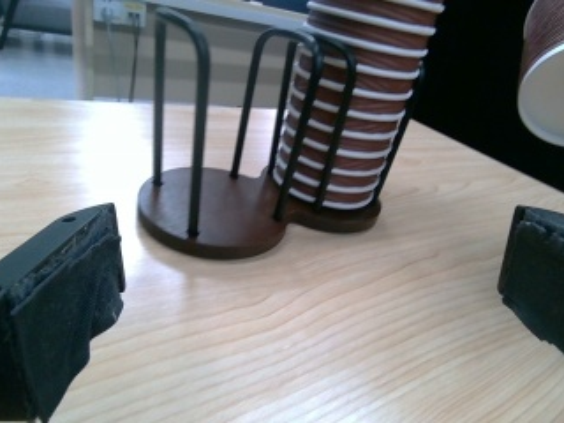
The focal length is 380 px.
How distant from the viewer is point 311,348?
19.5 cm

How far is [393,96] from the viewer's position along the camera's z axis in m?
0.256

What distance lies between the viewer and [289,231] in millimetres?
286

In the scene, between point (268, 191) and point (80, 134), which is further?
point (80, 134)

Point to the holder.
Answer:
[207, 212]

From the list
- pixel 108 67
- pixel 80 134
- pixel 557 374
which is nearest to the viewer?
pixel 557 374

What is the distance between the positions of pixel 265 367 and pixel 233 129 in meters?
0.325

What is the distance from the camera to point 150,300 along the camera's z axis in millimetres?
198

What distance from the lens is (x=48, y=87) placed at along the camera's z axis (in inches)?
89.36

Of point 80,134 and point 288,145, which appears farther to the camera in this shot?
point 80,134

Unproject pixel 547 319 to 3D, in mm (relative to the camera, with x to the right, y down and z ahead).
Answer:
(54, 22, 79)

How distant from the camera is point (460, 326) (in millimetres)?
235

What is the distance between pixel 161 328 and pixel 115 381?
0.033m

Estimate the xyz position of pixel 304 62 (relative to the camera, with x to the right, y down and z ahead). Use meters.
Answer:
(0.015, -0.104, 0.267)

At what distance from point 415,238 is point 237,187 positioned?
15.2 cm

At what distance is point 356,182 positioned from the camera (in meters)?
0.288

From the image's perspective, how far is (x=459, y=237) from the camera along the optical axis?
1.118 ft

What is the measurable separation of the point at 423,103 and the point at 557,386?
1.491m
